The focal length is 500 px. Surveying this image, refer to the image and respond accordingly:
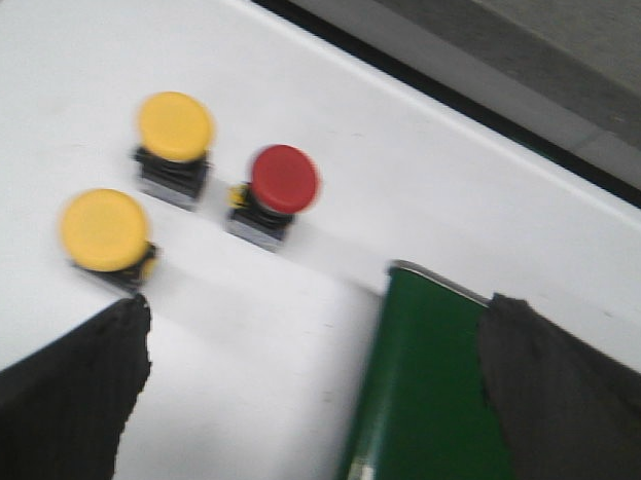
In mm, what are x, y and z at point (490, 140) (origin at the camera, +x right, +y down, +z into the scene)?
(136, -80, 403)

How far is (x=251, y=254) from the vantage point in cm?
31.8

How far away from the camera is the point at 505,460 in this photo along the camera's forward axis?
251 millimetres

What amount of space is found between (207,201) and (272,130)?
7.1 cm

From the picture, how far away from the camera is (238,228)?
30.7 cm

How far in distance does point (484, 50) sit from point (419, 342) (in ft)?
0.684

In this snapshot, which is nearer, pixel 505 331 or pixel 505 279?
pixel 505 331

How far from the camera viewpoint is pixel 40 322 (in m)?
0.274

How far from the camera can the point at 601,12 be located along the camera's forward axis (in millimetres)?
341

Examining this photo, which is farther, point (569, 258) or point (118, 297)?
point (569, 258)

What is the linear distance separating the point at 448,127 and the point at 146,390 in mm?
283

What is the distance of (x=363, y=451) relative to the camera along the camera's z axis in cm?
23.4

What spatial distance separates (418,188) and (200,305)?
17.6 centimetres

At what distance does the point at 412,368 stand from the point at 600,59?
0.780 ft

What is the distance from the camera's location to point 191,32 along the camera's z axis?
0.356 m

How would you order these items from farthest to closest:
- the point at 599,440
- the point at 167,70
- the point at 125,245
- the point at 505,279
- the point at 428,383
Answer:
the point at 505,279 → the point at 167,70 → the point at 428,383 → the point at 125,245 → the point at 599,440

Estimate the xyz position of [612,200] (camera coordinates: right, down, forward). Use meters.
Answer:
(0.242, -0.033, 0.421)

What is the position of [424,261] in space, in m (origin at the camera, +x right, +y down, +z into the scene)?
(0.072, 0.015, 0.351)

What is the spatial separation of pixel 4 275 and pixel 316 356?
17.9cm

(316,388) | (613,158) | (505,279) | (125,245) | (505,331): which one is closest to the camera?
(505,331)

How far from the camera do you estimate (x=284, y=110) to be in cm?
35.8

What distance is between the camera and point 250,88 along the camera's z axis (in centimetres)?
35.5

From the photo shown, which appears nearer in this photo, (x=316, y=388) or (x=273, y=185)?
(x=273, y=185)
